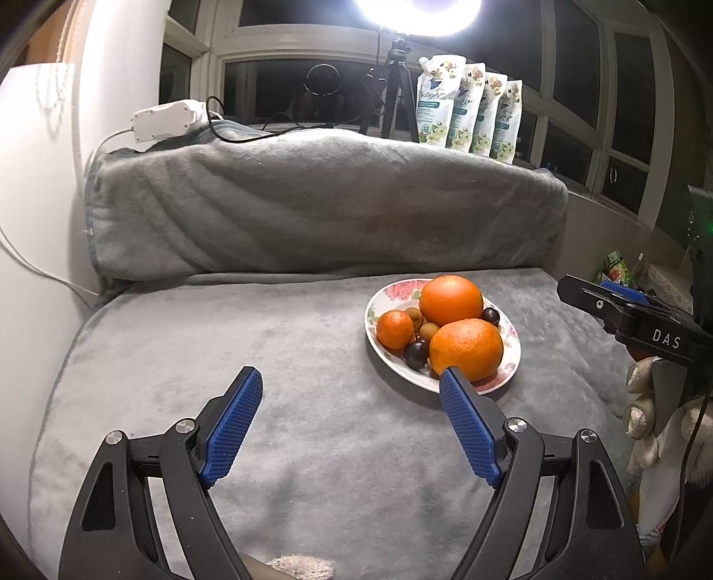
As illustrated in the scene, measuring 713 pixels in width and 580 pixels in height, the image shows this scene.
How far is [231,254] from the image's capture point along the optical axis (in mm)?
345

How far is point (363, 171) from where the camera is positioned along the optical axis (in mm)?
310

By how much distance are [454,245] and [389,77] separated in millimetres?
301

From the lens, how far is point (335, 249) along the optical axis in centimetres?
36.8

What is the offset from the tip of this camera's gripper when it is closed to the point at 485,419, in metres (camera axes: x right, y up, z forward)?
(0.045, -0.007, -0.053)

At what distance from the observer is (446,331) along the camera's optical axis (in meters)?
0.235

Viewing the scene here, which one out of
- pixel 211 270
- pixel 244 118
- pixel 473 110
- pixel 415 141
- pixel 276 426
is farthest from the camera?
pixel 244 118

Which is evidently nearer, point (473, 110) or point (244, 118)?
point (473, 110)

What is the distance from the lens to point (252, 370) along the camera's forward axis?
111 mm

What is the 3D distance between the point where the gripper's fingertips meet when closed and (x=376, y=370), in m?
0.142

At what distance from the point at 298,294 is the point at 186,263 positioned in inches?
6.82

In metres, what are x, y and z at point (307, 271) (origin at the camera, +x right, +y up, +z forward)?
(-0.063, 0.035, 0.395)

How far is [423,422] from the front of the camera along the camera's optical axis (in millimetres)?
216

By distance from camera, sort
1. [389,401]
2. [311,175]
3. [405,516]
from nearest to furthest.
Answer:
[405,516] < [389,401] < [311,175]

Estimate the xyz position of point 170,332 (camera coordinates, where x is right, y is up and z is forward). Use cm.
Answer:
(-21.6, -4.3, 27.5)

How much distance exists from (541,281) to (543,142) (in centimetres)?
123.2

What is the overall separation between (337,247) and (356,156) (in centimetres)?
12.5

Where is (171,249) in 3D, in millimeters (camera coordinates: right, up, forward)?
(-252, 66, 322)

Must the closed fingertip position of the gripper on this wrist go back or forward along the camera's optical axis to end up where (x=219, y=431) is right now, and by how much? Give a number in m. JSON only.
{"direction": "back", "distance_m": 0.058}

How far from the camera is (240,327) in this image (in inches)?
11.67

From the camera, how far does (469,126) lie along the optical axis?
46.4 cm

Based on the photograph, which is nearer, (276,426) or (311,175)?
(276,426)

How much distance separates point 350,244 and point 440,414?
24.1cm

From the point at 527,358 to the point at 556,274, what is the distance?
1.401 feet

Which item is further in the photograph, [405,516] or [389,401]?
[389,401]

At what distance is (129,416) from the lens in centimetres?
17.8

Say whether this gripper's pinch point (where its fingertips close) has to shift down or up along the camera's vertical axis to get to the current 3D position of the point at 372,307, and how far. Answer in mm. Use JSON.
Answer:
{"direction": "up", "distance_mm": 23}
